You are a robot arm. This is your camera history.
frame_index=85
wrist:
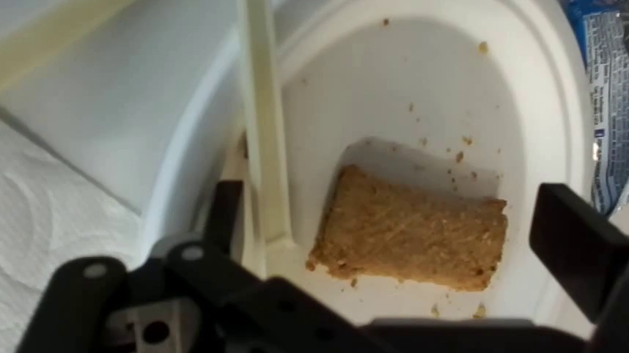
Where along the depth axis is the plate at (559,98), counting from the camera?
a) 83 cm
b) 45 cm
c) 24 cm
c
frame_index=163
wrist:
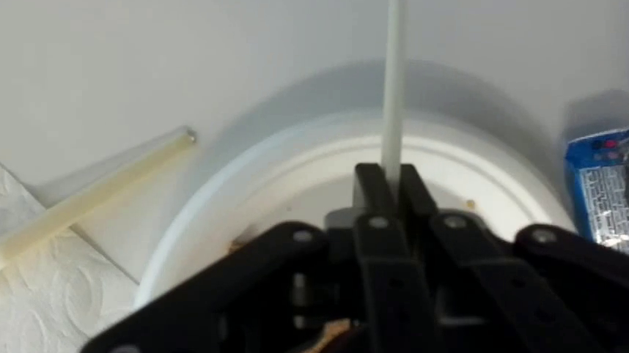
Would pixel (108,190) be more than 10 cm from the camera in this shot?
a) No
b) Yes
b
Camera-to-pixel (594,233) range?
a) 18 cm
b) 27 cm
b
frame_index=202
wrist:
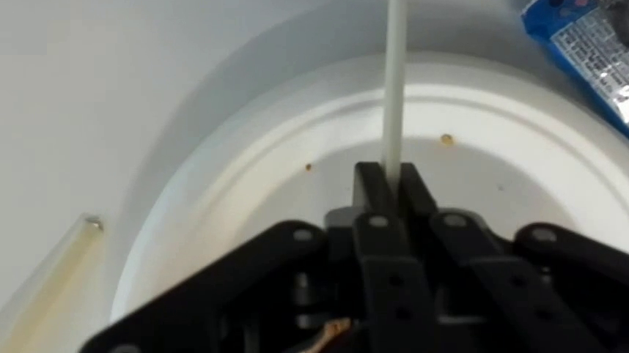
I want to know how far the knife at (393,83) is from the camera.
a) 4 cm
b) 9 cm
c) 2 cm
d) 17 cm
d
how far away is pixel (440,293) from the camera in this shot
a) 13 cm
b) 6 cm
a
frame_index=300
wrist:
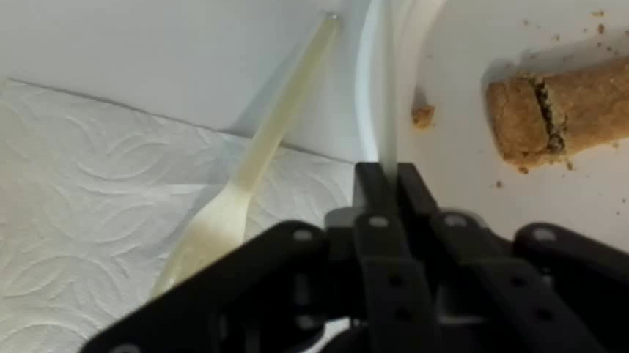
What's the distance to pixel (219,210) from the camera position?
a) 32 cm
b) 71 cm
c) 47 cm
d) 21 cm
d
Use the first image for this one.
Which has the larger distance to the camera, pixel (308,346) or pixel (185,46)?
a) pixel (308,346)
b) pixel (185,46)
b
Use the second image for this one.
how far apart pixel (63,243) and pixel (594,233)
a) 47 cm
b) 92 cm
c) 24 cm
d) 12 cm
c
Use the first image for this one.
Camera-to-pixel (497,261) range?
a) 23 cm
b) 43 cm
a
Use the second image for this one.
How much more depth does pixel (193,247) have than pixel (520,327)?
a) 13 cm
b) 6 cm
a
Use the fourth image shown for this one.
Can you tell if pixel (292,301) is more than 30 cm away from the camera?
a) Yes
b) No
b
